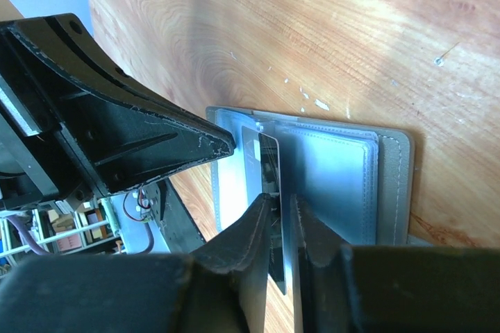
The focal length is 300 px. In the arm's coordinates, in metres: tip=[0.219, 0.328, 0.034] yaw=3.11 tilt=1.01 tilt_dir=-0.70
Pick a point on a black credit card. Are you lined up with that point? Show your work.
Black credit card: pixel (269, 161)
Going straight down, the gripper lands at: (302, 189)
Error right in the picture ≈ -0.012 m
Error up in the picture ≈ 0.017 m
Picture right, in the arm's axes = (cos(yaw), sin(yaw)) = (cos(3.11), sin(3.11)) = (-1.000, 0.032)
Picture up, in the arm's axes = (-sin(yaw), cos(yaw)) = (-0.032, -1.000)
Move = error right × picture right + error up × picture up = -0.012 × (-1.000, 0.032) + 0.017 × (-0.032, -1.000) = (0.011, -0.017) m
New position = tip + move = (0.219, 0.328) + (0.011, -0.017) = (0.230, 0.311) m
Distance to move = √(0.011² + (-0.017)²) = 0.02025 m
Lined up (within 0.02 m)? 0.02025 ≥ 0.02, so no
